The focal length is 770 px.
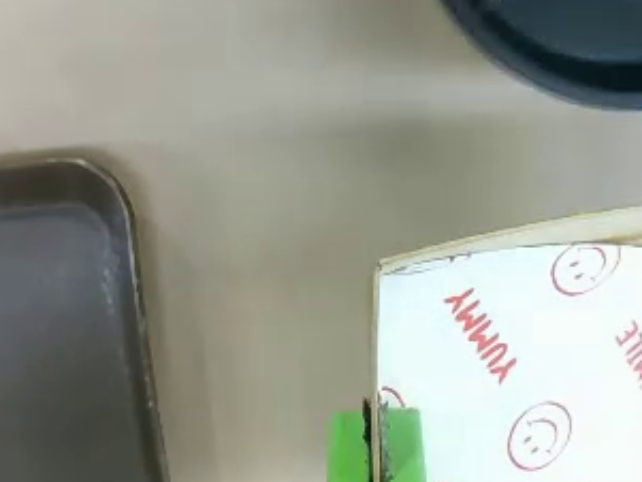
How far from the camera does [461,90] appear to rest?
0.34 metres

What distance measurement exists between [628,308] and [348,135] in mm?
203

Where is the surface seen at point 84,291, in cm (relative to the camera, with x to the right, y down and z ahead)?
(-11.2, 2.4, 35.2)

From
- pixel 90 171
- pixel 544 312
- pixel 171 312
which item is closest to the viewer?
pixel 544 312

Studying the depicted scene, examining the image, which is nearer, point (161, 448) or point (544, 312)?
point (544, 312)

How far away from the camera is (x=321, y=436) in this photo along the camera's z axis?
35.9 centimetres

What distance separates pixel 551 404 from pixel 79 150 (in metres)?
0.26

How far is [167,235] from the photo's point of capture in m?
0.35

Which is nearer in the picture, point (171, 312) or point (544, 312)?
point (544, 312)

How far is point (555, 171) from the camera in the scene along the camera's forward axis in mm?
342

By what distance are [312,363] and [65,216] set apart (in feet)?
0.44

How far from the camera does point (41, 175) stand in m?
0.33

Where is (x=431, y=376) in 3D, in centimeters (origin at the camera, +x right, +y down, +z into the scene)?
(2.2, 2.8, 15.5)

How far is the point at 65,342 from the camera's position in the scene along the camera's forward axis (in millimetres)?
356

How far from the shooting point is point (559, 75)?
7.54 inches

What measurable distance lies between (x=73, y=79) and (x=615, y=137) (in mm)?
254

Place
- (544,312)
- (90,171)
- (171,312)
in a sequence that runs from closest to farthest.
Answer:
(544,312) < (90,171) < (171,312)

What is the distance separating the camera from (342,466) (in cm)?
12.6

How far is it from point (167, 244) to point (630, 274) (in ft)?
0.78

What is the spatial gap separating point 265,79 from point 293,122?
0.02m

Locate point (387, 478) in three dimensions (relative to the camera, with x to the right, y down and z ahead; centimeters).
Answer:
(1.0, 3.9, 12.2)

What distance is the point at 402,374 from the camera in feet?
0.51
